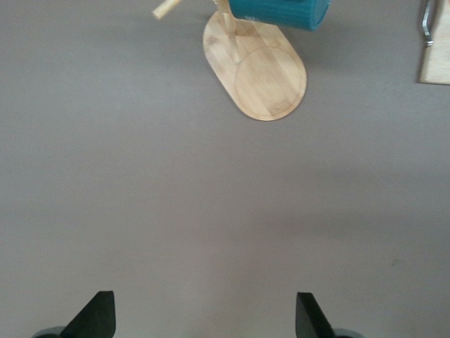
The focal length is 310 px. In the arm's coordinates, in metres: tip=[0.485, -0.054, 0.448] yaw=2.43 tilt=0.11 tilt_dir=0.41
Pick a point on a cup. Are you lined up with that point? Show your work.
Cup: pixel (282, 13)
Where the gripper would land: (230, 183)
Error right in the image ≈ 0.068 m
Error up in the image ≈ 0.223 m
Image right, in the arm's axes = (cos(yaw), sin(yaw)) = (cos(2.43), sin(2.43)) = (-0.757, 0.653)
Image up, in the arm's axes = (-sin(yaw), cos(yaw)) = (-0.653, -0.757)
Move = error right × image right + error up × image up = 0.068 × (-0.757, 0.653) + 0.223 × (-0.653, -0.757) = (-0.197, -0.124) m
Goal = tip + move = (0.485, -0.054) + (-0.197, -0.124) = (0.288, -0.178) m
Length of the move = √((-0.197)² + (-0.124)²) = 0.233 m
Lined up (within 0.02 m)? 0.233 ≥ 0.02, so no
